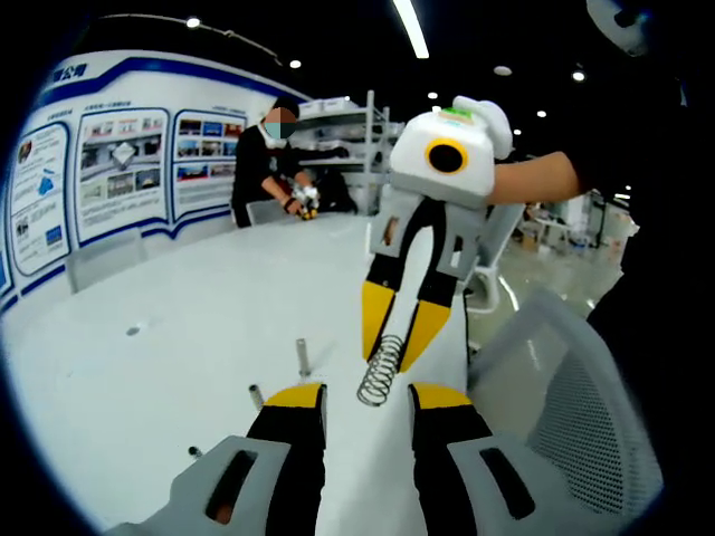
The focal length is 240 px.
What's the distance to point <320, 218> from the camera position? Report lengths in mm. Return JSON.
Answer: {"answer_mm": 1606}
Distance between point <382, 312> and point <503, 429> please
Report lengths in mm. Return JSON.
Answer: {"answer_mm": 233}
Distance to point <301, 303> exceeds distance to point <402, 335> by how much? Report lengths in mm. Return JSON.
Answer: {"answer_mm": 90}
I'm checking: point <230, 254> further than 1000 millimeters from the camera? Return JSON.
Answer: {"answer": false}
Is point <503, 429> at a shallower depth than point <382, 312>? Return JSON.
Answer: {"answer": false}
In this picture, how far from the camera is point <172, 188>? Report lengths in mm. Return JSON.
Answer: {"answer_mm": 1521}
